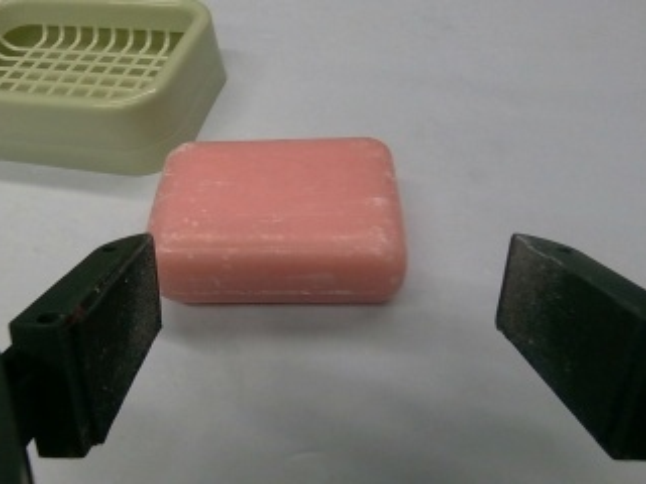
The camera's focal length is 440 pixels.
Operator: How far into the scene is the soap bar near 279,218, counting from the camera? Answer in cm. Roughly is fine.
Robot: 13 cm
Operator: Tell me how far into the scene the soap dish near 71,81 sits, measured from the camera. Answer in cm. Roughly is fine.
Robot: 20 cm
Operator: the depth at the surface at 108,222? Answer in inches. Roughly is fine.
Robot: 6 in
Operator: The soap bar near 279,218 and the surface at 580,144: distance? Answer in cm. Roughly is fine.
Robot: 14 cm
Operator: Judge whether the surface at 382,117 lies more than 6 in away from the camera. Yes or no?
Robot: Yes
